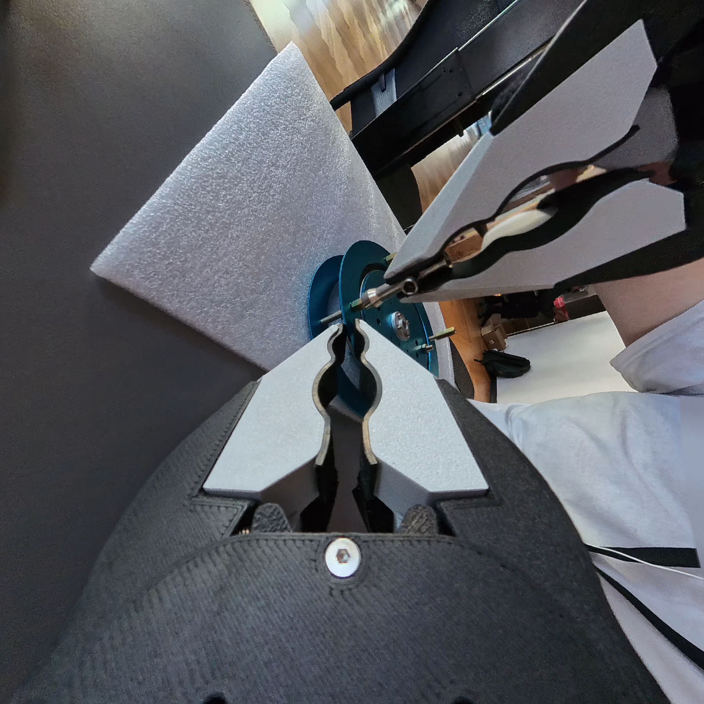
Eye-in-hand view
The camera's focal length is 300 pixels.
the depth at the blue disc at 396,327?
Approx. 189 millimeters.
Estimate, in the real 3D scene, the distance from the point at 215,109 to the blue disc at 396,327.
Approx. 157 millimeters.
Tell me the distance between the camera and the point at 357,372.
Approx. 172 millimeters.
What's the camera's distance to the point at 374,19?
Approx. 3534 millimeters.
What is the depth value of the point at 613,474?
Approx. 303 millimeters.
Determine whether the point at 118,227 is located at a distance greater than 50 millimeters from the camera. (yes/no)
Yes.
What's the length of the vector from the point at 357,372 to the point at 95,656?
Approx. 140 millimeters.
